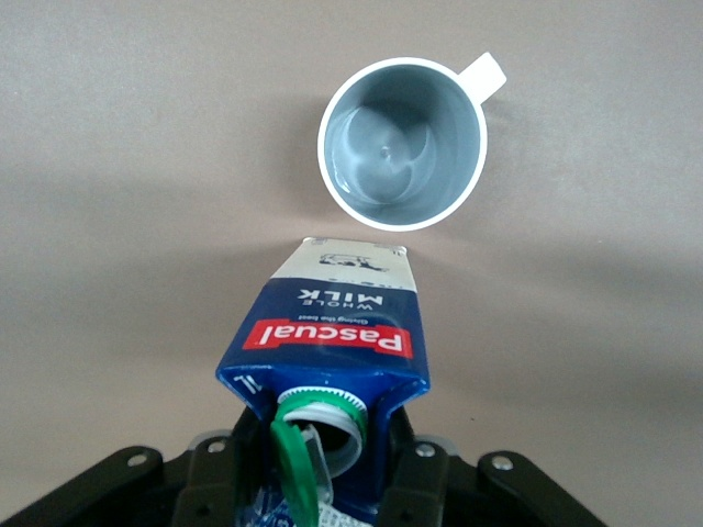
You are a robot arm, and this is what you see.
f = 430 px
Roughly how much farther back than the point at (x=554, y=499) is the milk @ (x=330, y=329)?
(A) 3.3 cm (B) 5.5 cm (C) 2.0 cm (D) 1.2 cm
B
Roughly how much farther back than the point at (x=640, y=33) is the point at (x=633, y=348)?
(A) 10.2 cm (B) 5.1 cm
B
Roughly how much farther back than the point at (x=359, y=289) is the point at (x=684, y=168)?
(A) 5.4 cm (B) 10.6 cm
B
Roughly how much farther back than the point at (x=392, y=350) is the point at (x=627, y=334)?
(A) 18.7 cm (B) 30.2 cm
A
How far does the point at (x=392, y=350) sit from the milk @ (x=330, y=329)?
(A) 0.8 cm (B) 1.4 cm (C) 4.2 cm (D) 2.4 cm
D
